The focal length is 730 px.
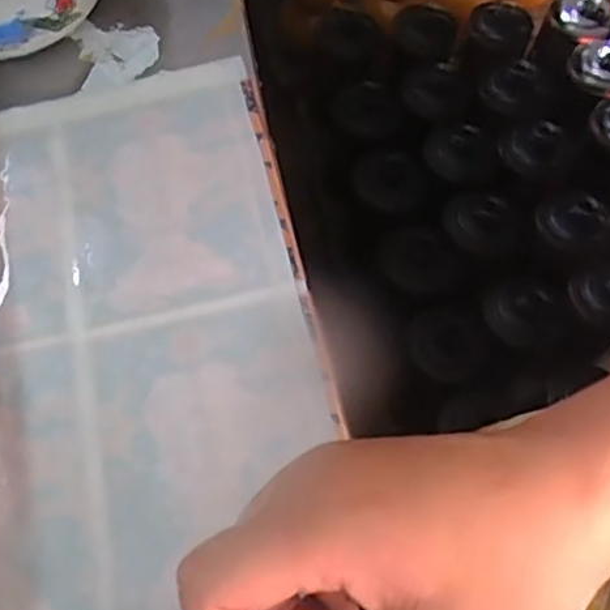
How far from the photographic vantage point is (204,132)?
1.338ft

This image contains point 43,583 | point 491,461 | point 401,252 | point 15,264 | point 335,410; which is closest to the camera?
point 491,461

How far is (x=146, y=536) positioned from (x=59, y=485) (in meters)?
0.048

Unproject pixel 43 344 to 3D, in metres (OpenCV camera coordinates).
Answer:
(-0.130, 0.020, 0.359)

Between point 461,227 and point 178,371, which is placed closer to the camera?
point 178,371

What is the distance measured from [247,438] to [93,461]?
7.1cm

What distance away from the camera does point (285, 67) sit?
1.080 metres

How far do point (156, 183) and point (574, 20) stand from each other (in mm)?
699

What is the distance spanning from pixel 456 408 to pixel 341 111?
338mm

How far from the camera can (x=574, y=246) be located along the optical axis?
76.4cm

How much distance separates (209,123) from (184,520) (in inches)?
8.50

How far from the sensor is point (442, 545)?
220 mm

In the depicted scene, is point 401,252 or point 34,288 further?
point 401,252

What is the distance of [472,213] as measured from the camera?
767mm

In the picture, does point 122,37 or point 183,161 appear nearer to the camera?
point 183,161

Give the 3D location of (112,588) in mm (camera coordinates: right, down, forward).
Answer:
(-79, 116, 304)

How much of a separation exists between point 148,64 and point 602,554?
13.70 inches

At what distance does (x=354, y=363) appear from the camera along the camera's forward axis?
0.816m

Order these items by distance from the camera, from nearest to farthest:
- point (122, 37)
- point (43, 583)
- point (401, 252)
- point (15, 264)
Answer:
point (43, 583) → point (15, 264) → point (122, 37) → point (401, 252)

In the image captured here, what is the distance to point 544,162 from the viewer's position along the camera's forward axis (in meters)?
0.817

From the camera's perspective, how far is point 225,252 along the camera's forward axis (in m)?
0.375

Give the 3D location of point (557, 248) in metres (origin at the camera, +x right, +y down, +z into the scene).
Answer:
(0.255, -0.058, 0.767)

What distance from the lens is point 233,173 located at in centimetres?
39.2
